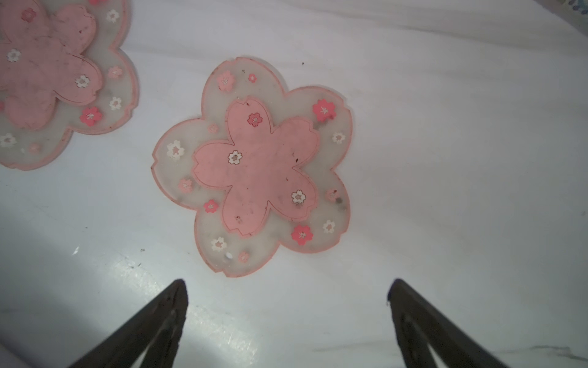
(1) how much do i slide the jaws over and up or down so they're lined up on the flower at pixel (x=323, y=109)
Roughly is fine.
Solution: Move 3 cm right and 6 cm up.
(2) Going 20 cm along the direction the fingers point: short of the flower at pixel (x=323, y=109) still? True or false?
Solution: False
